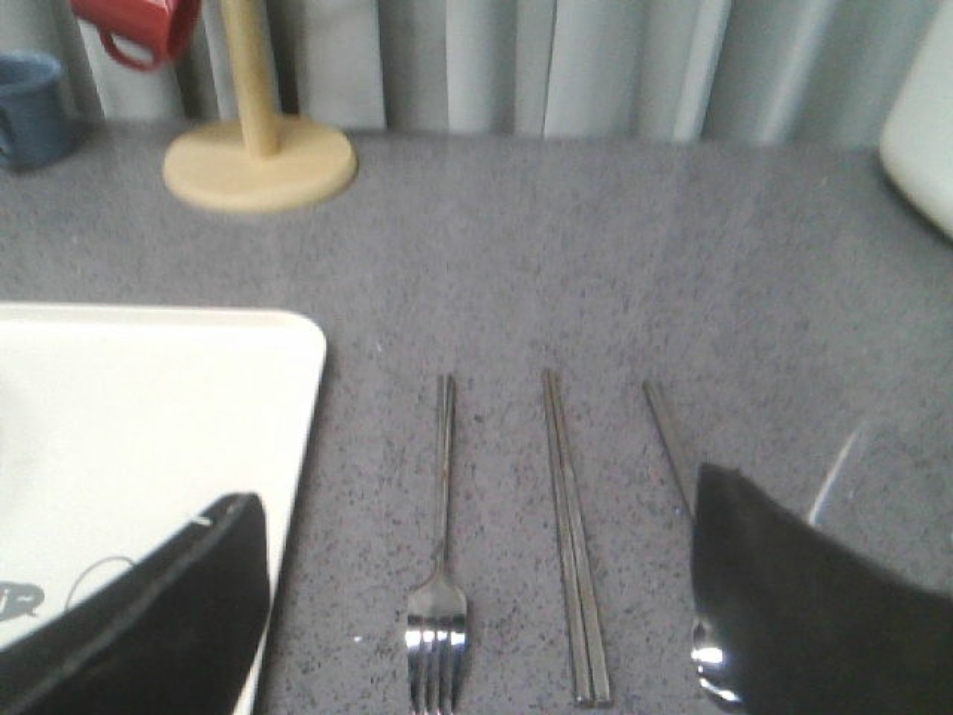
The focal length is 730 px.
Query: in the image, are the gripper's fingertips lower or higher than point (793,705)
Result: Higher.
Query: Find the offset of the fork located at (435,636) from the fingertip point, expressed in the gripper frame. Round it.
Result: 2 centimetres left / 14 centimetres down / 14 centimetres forward.
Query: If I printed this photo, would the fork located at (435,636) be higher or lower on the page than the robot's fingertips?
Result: Lower.
